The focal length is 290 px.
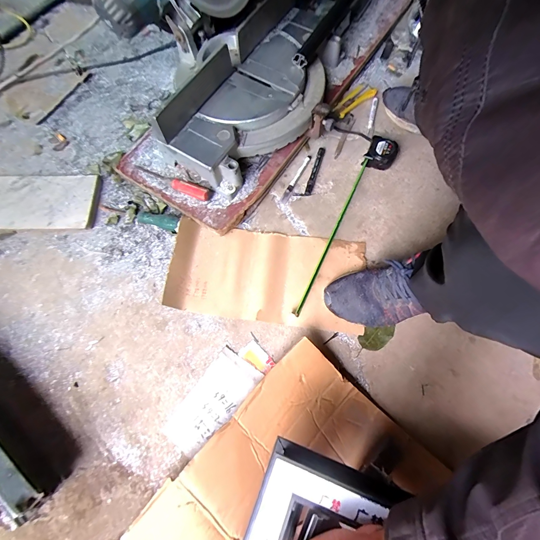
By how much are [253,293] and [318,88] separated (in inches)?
18.49

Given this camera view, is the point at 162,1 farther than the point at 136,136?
No

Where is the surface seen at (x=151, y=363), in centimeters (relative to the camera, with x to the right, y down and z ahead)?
(-21.8, 17.3, 53.6)

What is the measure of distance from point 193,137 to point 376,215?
1.368ft

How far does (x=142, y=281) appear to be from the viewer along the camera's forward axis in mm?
587

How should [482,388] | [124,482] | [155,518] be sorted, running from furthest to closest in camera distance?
[482,388], [124,482], [155,518]

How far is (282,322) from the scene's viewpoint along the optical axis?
563 millimetres

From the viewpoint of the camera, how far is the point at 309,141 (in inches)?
27.17

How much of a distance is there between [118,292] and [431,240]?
0.656 meters

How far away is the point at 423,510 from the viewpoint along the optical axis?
0.841 feet

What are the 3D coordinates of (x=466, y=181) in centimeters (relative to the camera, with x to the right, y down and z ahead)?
(8.2, -3.7, 12.1)

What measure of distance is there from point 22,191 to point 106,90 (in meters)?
0.335

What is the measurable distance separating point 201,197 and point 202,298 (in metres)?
0.210

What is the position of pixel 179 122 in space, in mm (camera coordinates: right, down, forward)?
(-178, -291, 572)

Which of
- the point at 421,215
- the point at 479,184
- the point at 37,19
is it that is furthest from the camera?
the point at 37,19

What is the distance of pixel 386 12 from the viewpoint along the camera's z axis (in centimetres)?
77.4

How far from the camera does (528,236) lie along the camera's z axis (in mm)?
93

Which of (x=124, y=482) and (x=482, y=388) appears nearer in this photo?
(x=124, y=482)

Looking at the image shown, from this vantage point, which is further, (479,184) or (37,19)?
(37,19)

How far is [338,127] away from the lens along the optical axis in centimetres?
70.5

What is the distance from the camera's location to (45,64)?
781mm

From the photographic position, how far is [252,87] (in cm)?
61.9

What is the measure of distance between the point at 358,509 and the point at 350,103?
0.797 metres
